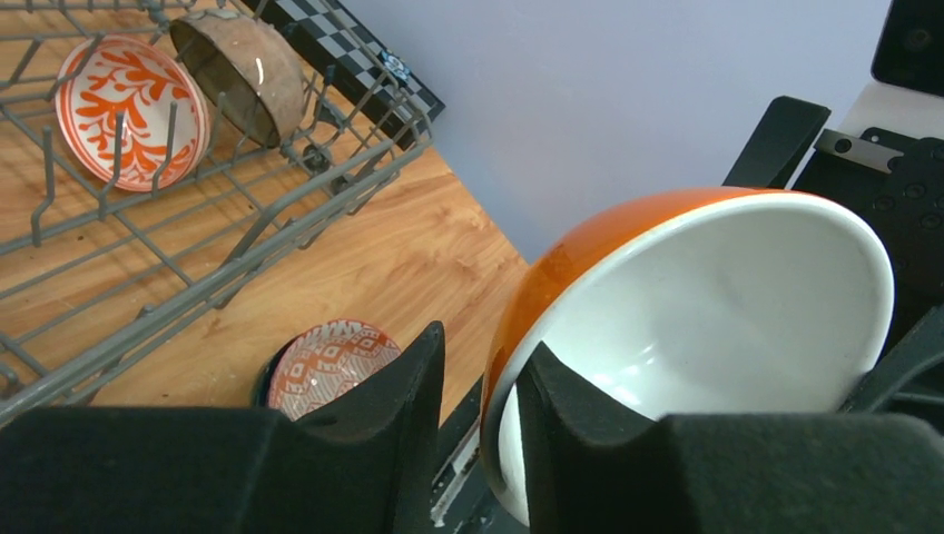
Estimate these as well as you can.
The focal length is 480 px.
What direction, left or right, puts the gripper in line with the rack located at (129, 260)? From what I can see, left.
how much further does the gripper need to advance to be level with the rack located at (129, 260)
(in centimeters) 16.2 cm along the approach axis.
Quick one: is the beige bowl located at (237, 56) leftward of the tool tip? Yes
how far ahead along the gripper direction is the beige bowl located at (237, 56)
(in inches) The beige bowl located at (237, 56): 11.8 in.
